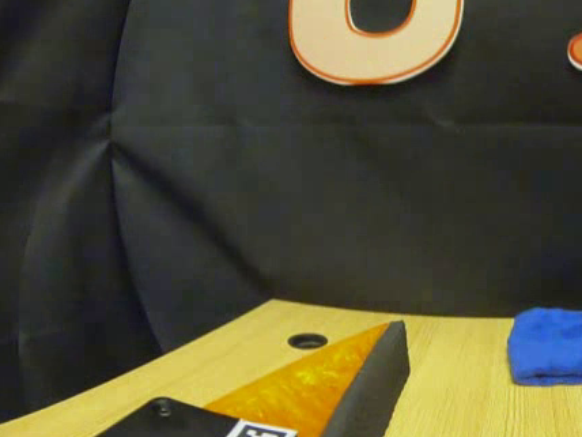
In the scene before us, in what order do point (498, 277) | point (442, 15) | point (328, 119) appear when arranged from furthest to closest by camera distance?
1. point (328, 119)
2. point (498, 277)
3. point (442, 15)

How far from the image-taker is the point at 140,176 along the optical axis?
0.765 m

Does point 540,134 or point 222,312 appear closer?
point 540,134

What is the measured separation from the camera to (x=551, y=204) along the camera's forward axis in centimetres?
49.2

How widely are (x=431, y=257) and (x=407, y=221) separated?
7.1 centimetres

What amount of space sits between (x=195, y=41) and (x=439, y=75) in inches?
16.81

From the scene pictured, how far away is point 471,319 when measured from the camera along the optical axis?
621 mm

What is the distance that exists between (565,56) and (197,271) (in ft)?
2.336

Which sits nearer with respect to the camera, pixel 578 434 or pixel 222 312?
pixel 578 434

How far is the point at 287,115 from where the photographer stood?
66.3 cm

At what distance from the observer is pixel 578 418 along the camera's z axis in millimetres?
319

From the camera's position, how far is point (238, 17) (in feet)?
2.153

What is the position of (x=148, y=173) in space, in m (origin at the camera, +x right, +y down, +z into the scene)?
(-0.264, -0.075, 0.760)

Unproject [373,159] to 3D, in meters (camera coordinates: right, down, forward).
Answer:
(0.118, -0.095, 0.614)

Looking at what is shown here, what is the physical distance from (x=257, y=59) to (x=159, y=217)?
351mm

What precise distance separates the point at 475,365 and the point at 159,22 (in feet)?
2.557

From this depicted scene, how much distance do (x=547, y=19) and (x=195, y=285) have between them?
0.753 metres

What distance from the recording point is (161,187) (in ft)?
2.500

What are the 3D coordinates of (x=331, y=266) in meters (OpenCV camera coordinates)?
(0.061, 0.086, 0.704)

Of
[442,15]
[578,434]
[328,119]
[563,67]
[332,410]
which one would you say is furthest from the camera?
[328,119]

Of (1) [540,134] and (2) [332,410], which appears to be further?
(1) [540,134]

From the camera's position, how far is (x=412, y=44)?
53.3 cm

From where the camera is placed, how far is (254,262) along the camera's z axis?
75.6cm
